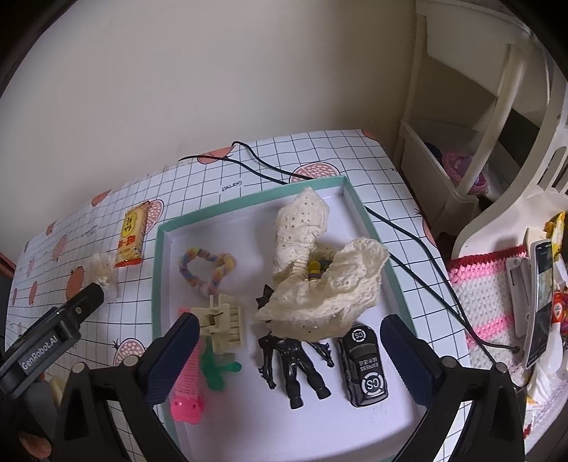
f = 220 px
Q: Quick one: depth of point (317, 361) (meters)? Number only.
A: 0.173
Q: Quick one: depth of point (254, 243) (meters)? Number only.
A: 0.234
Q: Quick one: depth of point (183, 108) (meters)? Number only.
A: 0.295
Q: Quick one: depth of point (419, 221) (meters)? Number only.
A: 0.232
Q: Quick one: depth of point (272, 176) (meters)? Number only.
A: 0.291
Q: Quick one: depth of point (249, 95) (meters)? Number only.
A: 0.299
